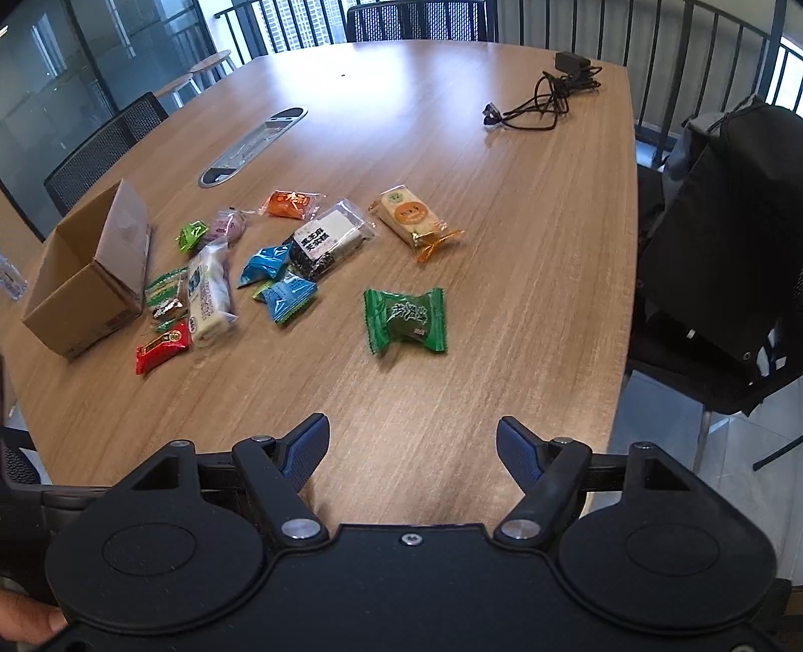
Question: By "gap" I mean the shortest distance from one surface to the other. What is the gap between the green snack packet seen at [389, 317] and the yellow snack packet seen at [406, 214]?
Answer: 1.7 inches

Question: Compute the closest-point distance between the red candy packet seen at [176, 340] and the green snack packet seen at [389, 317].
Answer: 7.3 inches

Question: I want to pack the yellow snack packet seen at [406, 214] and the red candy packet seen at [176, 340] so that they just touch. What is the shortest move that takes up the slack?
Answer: 8.9 inches

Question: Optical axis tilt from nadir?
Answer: 34 deg

